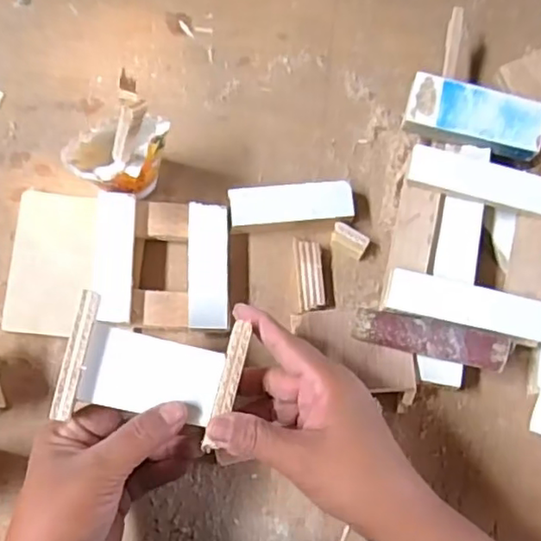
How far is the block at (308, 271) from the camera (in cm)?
43.4
